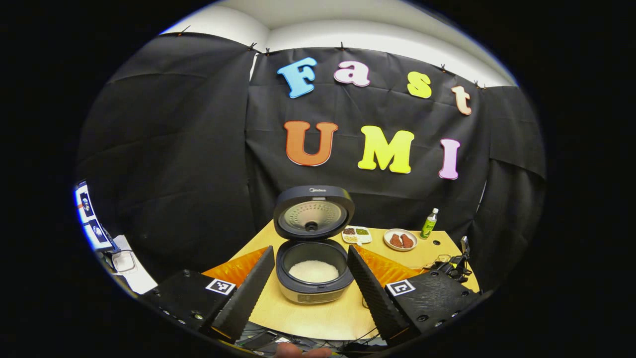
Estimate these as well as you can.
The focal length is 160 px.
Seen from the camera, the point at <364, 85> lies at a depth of 0.753m.
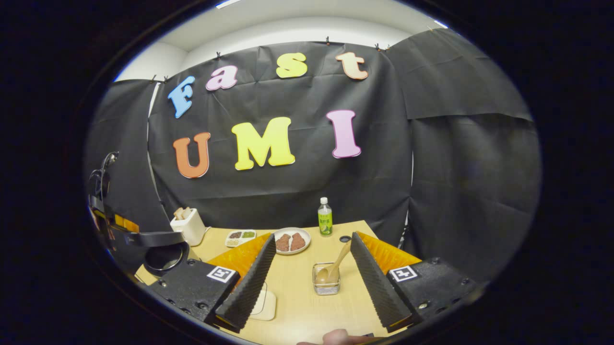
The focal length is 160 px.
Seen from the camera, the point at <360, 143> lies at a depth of 0.824m.
